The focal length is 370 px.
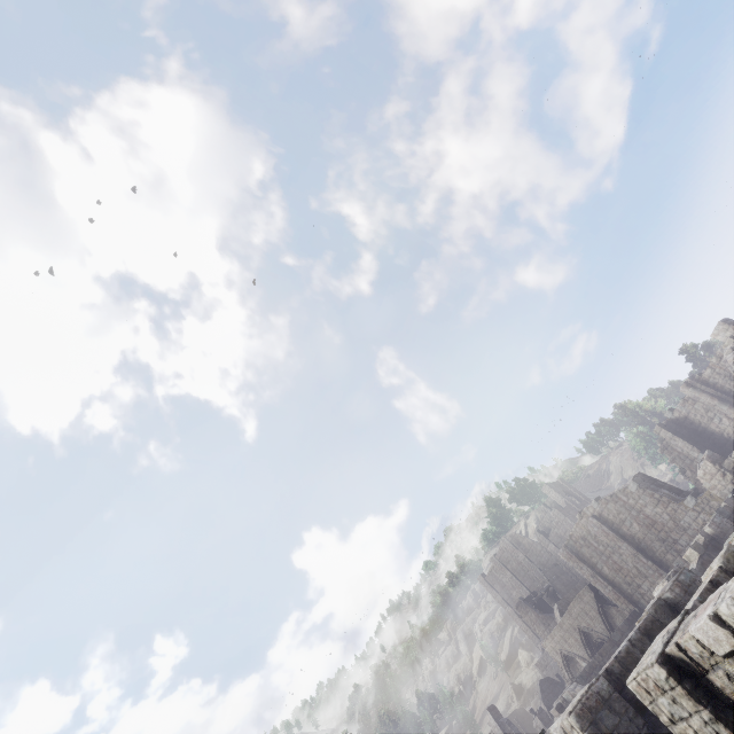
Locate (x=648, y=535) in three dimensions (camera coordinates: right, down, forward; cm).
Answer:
(1997, 1192, 2603)

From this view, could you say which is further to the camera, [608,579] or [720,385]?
[608,579]

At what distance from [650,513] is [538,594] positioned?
29.7 meters

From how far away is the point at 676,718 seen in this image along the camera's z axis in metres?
5.86

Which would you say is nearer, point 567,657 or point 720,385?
point 720,385

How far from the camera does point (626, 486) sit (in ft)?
86.6

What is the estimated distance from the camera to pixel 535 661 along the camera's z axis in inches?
2940

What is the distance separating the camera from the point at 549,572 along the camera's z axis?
161ft

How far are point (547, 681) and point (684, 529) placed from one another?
2901cm

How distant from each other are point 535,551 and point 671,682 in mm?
60568

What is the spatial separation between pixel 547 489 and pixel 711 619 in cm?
6270

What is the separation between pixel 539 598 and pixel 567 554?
21949 mm

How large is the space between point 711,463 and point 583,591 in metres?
17.5

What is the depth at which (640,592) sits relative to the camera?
27781mm

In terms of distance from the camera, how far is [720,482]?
21328 mm

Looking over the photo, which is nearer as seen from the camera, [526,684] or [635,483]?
[635,483]

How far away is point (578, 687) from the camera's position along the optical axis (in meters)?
22.8

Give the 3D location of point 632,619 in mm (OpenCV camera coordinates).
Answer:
(19974, 19025, 27609)

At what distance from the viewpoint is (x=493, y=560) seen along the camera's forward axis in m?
62.0

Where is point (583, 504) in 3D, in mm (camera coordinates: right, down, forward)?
(34607, 21939, 58750)

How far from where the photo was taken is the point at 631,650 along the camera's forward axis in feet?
30.5

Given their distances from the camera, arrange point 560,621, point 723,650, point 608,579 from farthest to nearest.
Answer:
point 560,621 → point 608,579 → point 723,650

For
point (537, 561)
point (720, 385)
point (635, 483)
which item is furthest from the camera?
point (537, 561)
